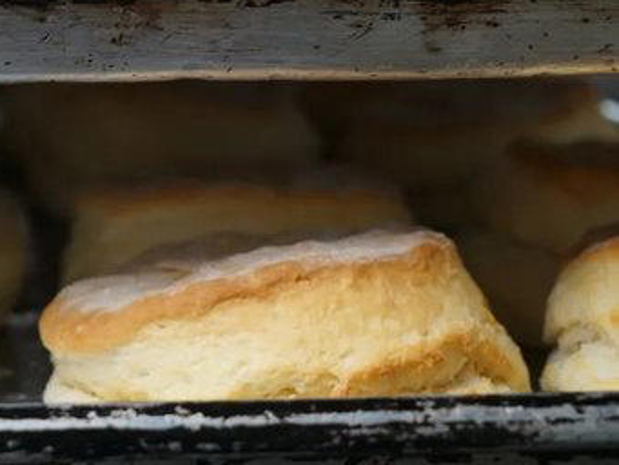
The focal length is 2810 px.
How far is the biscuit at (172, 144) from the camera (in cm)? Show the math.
Edges: (9, 146), (311, 128)
True size ≈ 6.2 cm
Size in pixels = sqrt((311 - 9)^2 + (146 - 128)^2) = 303 px
Distance = focal length * true size / size in pixels = 2810 * 6.2 / 303 = 57.5 cm
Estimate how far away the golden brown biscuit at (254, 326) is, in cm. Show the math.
Edges: (39, 329), (497, 317)
True size ≈ 7.4 cm
Size in pixels = sqrt((497 - 39)^2 + (329 - 317)^2) = 458 px
Distance = focal length * true size / size in pixels = 2810 * 7.4 / 458 = 45.4 cm
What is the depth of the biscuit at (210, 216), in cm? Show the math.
Edges: (63, 254), (400, 194)
True size ≈ 6.3 cm
Size in pixels = sqrt((400 - 63)^2 + (254 - 194)^2) = 342 px
Distance = focal length * true size / size in pixels = 2810 * 6.3 / 342 = 51.8 cm
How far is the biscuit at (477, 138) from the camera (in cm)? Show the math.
Edges: (319, 130), (618, 123)
True size ≈ 6.1 cm
Size in pixels = sqrt((618 - 319)^2 + (130 - 123)^2) = 299 px
Distance = focal length * true size / size in pixels = 2810 * 6.1 / 299 = 57.3 cm
